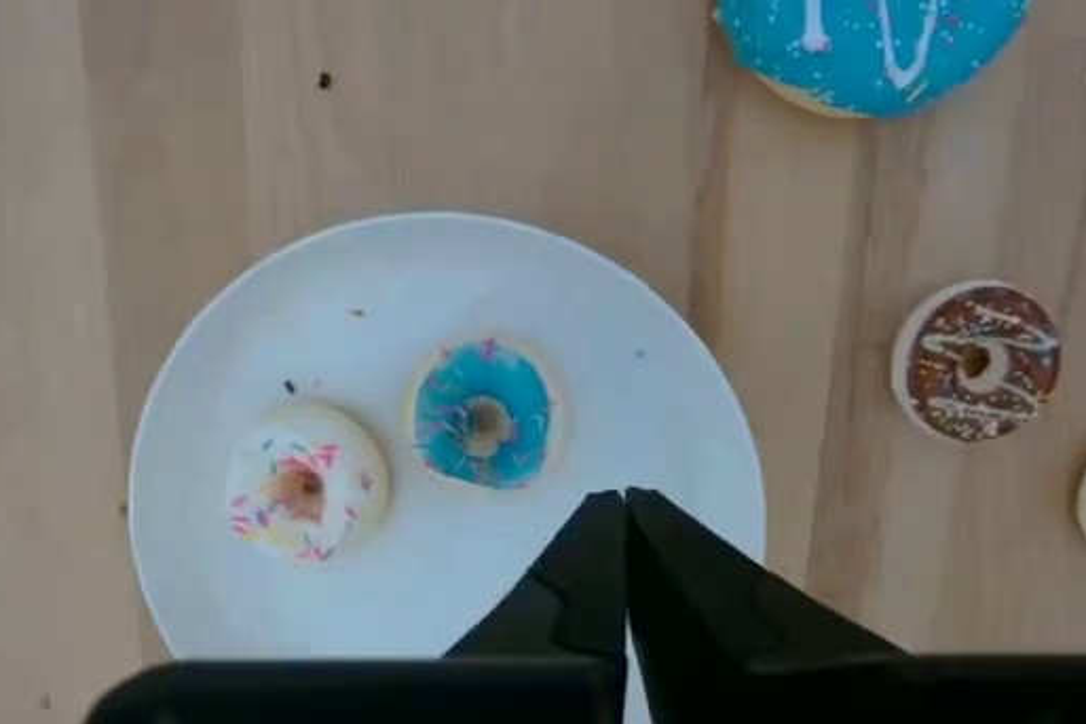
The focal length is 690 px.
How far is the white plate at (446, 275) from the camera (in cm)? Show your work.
True size ≈ 18.2 cm
Opposite edges: (130, 518), (703, 346)
Size in pixels = √((703 - 130)² + (518 - 346)²) = 598 px
Distance = focal length · true size / size in pixels = 690 · 18.2 / 598 = 21.0 cm
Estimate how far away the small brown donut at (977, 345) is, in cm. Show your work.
True size ≈ 4.7 cm
Opposite edges: (892, 362), (1059, 362)
Size in pixels = 1059 - 892 = 167 px
Distance = focal length · true size / size in pixels = 690 · 4.7 / 167 = 19.4 cm
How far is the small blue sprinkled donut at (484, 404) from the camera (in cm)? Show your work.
True size ≈ 4.6 cm
Opposite edges: (408, 413), (563, 413)
Size in pixels = 563 - 408 = 155 px
Distance = focal length · true size / size in pixels = 690 · 4.6 / 155 = 20.5 cm
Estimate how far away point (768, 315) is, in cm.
21.7
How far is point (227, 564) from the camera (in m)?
0.231
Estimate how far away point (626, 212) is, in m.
0.211
